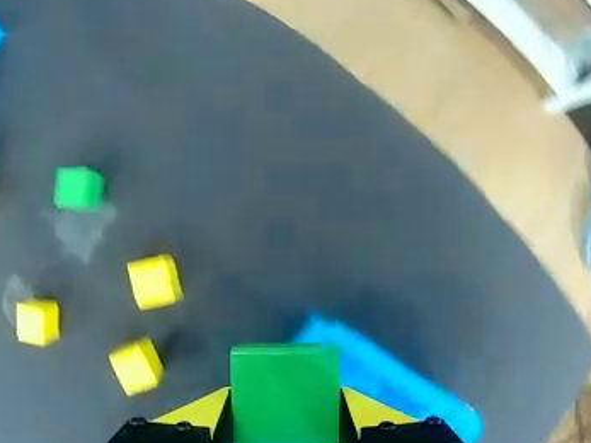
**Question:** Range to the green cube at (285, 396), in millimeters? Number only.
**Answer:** 98

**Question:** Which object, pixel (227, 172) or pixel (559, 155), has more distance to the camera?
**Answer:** pixel (559, 155)

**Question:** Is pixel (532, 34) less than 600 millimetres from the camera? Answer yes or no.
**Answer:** No

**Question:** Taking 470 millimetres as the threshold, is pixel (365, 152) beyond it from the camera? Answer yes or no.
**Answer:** No

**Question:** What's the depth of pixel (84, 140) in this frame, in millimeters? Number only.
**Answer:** 273

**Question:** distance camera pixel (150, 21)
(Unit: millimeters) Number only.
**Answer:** 286

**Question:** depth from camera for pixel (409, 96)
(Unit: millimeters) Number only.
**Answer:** 1069

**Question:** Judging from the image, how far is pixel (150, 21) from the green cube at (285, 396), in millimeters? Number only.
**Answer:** 337

